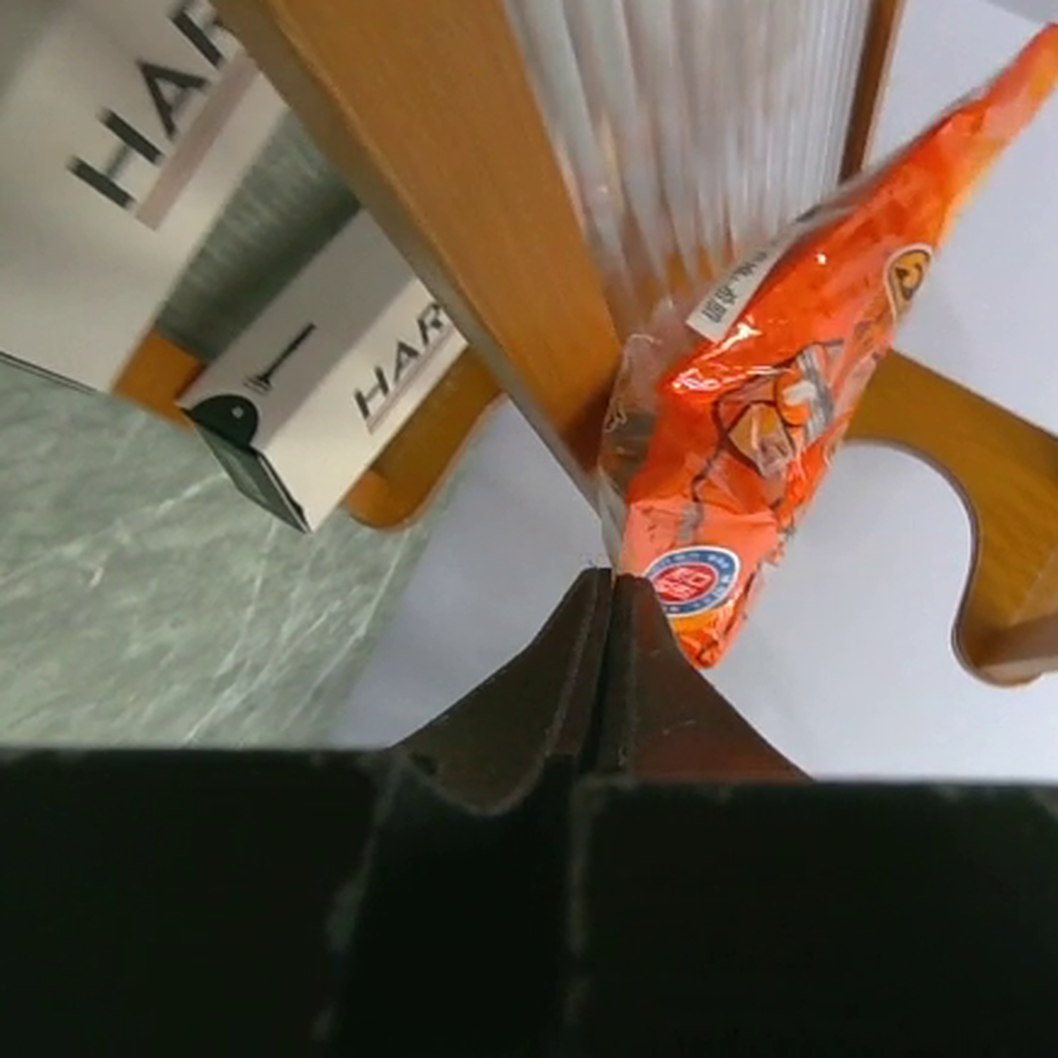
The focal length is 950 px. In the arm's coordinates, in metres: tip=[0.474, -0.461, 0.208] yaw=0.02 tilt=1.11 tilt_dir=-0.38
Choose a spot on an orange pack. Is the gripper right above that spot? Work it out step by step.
Orange pack: pixel (726, 421)
Spot straight below the gripper: (19, 266)
Error right in the image ≈ 0.034 m
Error up in the image ≈ -0.001 m
Image right, in the arm's axes = (cos(yaw), sin(yaw)) = (cos(0.02), sin(0.02)) = (1.000, 0.020)
Image up, in the arm's axes = (-sin(yaw), cos(yaw)) = (-0.020, 1.000)
Move = error right · image right + error up · image up = 0.034 · (1.000, 0.020) + (-0.001) · (-0.020, 1.000) = (0.034, 0.000) m
Goal = tip + move = (0.474, -0.461) + (0.034, 0.000) = (0.508, -0.461) m
Distance to move = √(0.034² + 0.000²) = 0.034 m
Lined up (within 0.02 m)? 0.034 ≥ 0.02, so no
